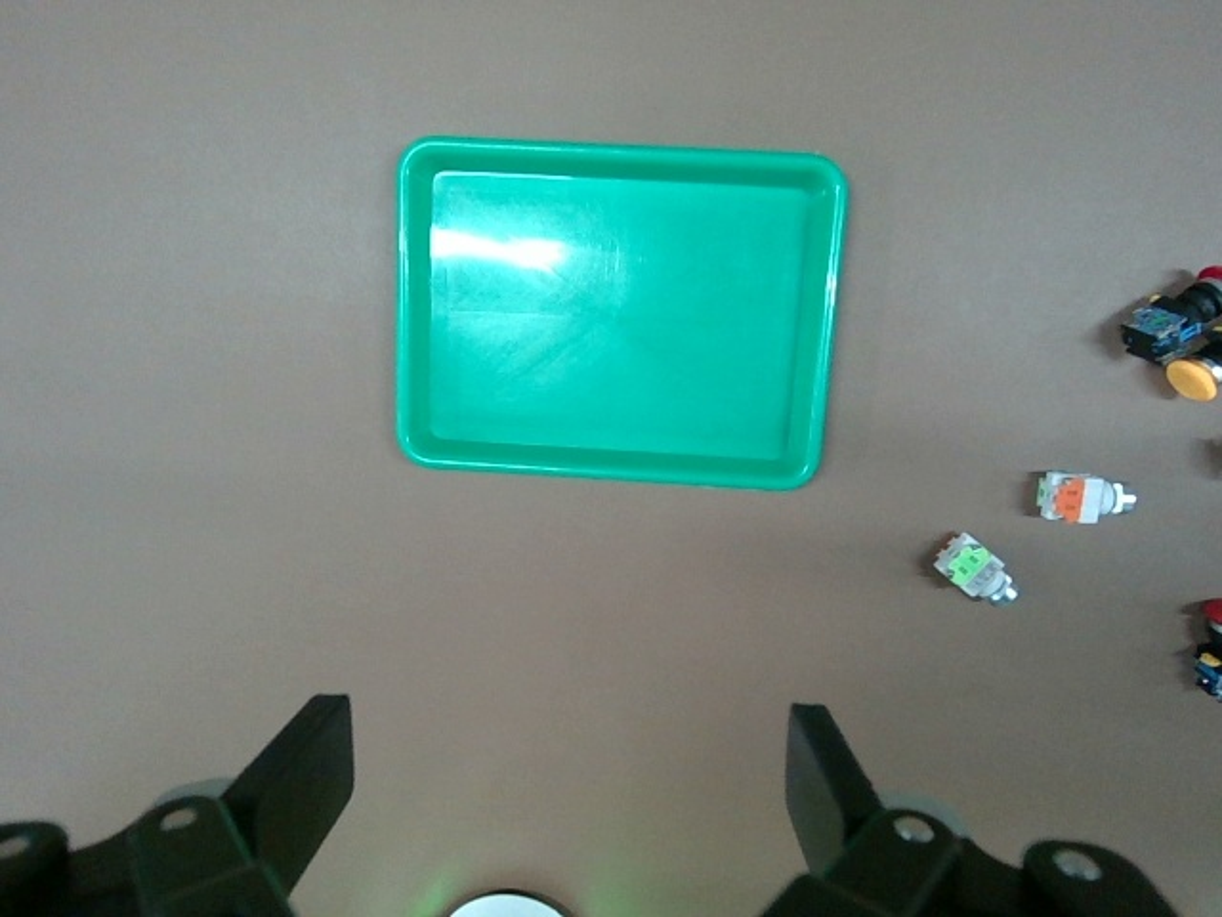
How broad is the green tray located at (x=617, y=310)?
Around 33.4 cm across.

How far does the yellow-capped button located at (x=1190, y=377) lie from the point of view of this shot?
55.7 cm, roughly.

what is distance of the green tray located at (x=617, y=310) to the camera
58.7 cm from the camera.

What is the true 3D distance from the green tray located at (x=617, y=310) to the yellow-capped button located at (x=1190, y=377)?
Best guess: 43.9 cm.

